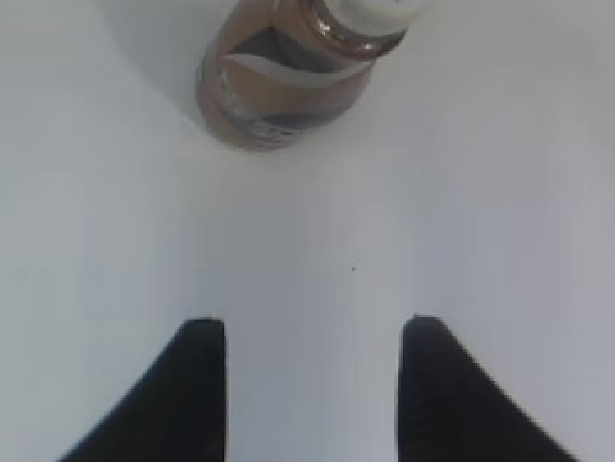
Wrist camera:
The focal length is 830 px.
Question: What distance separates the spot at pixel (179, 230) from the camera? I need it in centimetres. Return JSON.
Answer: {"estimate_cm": 36.5}

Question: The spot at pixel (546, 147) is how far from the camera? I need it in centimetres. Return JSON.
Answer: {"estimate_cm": 42.1}

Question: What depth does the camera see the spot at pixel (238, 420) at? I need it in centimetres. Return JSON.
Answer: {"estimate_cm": 36.8}

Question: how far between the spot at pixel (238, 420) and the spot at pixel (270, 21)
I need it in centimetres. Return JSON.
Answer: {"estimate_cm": 18.1}

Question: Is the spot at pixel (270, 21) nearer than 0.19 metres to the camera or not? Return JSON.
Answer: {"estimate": false}

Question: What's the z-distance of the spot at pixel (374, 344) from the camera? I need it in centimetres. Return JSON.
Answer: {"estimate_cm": 38.8}

